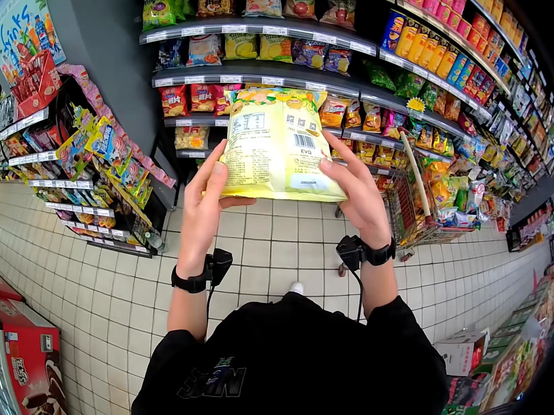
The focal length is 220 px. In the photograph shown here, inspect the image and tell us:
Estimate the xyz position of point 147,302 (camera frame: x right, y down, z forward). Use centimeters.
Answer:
(-94.4, 72.3, 127.2)

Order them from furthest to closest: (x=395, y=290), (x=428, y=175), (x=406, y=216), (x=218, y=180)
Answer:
(x=406, y=216), (x=428, y=175), (x=395, y=290), (x=218, y=180)

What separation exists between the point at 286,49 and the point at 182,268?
102.5cm

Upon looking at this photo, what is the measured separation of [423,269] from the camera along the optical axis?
167.1cm

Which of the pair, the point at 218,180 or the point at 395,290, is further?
the point at 395,290

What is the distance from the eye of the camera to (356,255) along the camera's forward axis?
1.028 ft

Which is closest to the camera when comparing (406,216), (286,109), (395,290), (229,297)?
(286,109)

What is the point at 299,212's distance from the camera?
1703 mm

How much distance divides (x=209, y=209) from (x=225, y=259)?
118 mm

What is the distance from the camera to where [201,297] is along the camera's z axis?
33.4 cm

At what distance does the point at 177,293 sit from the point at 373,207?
323mm

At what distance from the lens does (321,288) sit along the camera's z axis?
58.24 inches

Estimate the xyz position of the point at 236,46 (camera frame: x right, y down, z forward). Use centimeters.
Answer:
(-16.7, -76.3, 78.9)

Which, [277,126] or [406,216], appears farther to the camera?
[406,216]

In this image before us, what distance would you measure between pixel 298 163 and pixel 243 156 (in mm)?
70

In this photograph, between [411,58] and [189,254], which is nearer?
[189,254]

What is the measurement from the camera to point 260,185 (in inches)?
10.72

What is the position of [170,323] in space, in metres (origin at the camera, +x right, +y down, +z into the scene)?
(-0.189, 0.216, 0.315)

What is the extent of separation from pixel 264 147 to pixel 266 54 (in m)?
0.885

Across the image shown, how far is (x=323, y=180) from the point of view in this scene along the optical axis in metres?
0.269

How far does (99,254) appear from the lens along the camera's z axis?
1.273 metres

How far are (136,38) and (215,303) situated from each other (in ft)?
5.532

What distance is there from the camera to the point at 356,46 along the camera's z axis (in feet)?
2.076
